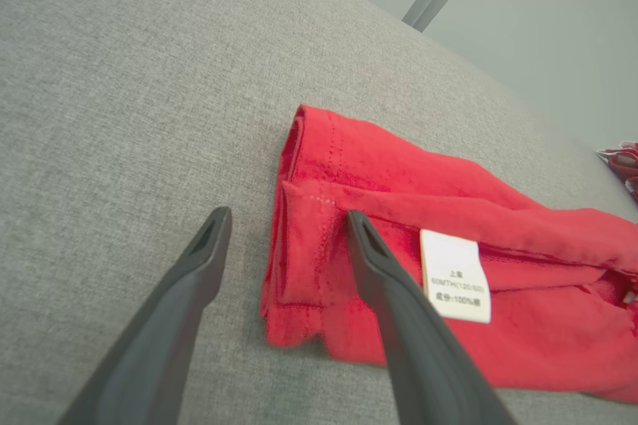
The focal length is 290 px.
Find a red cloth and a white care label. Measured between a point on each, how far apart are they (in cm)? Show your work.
Red cloth: at (567, 340), depth ~ 14.1 cm
White care label: at (457, 290), depth ~ 10.4 cm
Difference across the image ~ 9.3 cm
Depth difference = 14.1 - 10.4 = 3.7 cm
Total distance = sqrt(difference across the image**2 + depth difference**2) = sqrt(9.3**2 + 3.7**2) = 10.0 cm
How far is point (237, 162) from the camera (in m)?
0.129
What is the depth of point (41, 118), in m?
0.106
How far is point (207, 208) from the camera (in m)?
0.115
